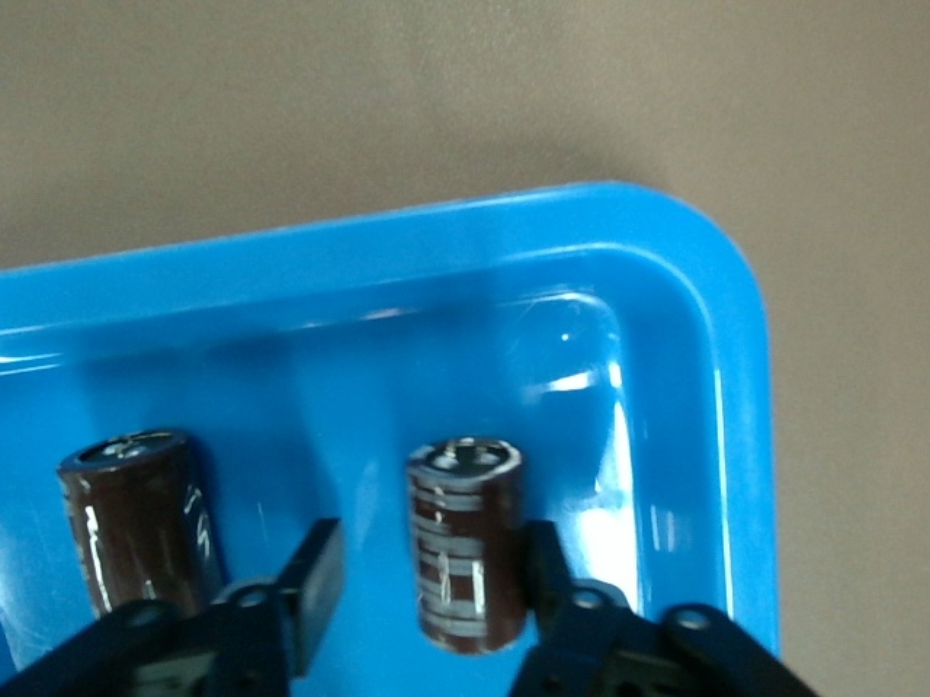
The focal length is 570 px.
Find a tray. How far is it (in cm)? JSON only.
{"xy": [683, 275], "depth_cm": 11.5}
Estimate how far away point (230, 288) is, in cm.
11.8
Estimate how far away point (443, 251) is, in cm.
11.6
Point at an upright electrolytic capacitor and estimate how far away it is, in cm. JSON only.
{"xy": [465, 543], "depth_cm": 13.2}
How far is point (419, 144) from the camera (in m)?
0.143
